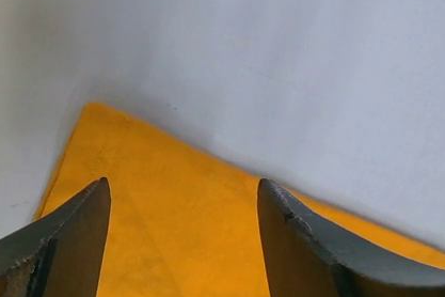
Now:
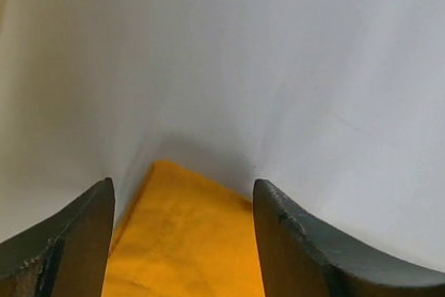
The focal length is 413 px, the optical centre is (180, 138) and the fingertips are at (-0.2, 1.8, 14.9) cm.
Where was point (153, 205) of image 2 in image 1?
[85, 142]
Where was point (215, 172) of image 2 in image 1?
[138, 110]
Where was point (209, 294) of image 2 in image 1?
[143, 229]
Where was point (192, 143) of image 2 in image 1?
[118, 86]
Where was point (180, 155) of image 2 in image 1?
[108, 97]
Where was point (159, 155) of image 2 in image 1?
[89, 97]
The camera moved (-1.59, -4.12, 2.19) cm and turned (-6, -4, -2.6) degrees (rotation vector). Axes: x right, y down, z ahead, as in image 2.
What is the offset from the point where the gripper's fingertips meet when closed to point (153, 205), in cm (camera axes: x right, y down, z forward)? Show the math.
Same point in image 1: (85, 142)
Lens distortion: small
With the camera's turn undone = (85, 142) rotated by (6, 4, 2.6) degrees = (115, 95)
Parallax in y = 95 - 205 = -110 px
Pixels from centre = 95 - 138 = -43 px
Depth = (focal length * move down - pixels from centre * move ahead) / parallax = (413 * (-4.12) - (-43) * 2.19) / (-110) = (-1701.56 - (-94.17)) / (-110) = -1607.39 / (-110) = 14.6 cm
Right of the camera = (x - centre x) * depth / focal length = (153 - 180) * 14.6 / 413 = -1.0 cm
Down from the camera = (y - centre y) * depth / focal length = (205 - 138) * 14.6 / 413 = 2.4 cm
From the fingertips = (right, down, depth) - fingertips = (-1.0, 2.4, 14.6) - (-0.2, 1.8, 14.9) = (-0.8, 0.6, -0.3) cm
Is that point where the fingertips would close? yes
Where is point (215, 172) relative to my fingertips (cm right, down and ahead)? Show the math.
Same point in image 1: (138, 110)
Lens distortion: small
With the camera's turn undone = (138, 110) rotated by (6, 4, 2.6) degrees = (169, 65)
Parallax in y = 65 - 172 = -107 px
Pixels from centre = 65 - 138 = -73 px
Depth = (focal length * move down - pixels from centre * move ahead) / parallax = (413 * (-4.12) - (-73) * 2.19) / (-107) = (-1701.56 - (-159.87)) / (-107) = -1541.69 / (-107) = 14.4 cm
Right of the camera = (x - centre x) * depth / focal length = (215 - 180) * 14.4 / 413 = 1.2 cm
Down from the camera = (y - centre y) * depth / focal length = (172 - 138) * 14.4 / 413 = 1.2 cm
From the fingertips = (right, down, depth) - fingertips = (1.2, 1.2, 14.4) - (-0.2, 1.8, 14.9) = (1.4, -0.6, -0.5) cm
Is that point where the fingertips would close? yes
